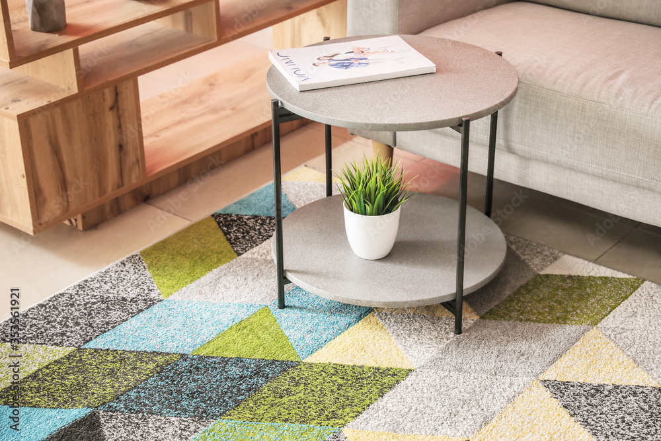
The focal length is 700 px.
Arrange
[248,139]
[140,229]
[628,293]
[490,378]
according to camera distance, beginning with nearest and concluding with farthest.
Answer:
[490,378] < [628,293] < [140,229] < [248,139]

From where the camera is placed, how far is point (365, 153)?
2199mm

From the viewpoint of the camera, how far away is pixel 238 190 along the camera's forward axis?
200cm

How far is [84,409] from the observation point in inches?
49.1

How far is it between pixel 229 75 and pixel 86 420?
1.45 meters

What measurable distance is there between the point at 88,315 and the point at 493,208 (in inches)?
41.5

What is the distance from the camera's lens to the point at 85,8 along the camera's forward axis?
166 centimetres

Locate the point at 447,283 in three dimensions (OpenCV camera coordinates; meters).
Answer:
(0.24, 0.13, 1.42)

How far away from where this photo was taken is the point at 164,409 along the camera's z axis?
125 centimetres

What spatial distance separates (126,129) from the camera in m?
1.80

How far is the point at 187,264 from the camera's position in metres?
1.66

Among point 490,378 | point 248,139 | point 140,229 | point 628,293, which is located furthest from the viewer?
point 248,139

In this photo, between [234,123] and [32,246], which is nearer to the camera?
[32,246]

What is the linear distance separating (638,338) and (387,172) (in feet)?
1.99

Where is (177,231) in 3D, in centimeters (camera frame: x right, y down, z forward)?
(-39, 3, 180)

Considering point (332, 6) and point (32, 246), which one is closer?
point (32, 246)

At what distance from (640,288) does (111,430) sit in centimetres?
114

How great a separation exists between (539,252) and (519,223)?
14cm

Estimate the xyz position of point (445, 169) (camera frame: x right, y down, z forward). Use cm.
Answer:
(34, -15, 207)

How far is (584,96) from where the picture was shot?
152cm

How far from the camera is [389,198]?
1.44 m

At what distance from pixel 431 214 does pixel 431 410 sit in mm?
559

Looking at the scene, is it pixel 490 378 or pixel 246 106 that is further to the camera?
pixel 246 106
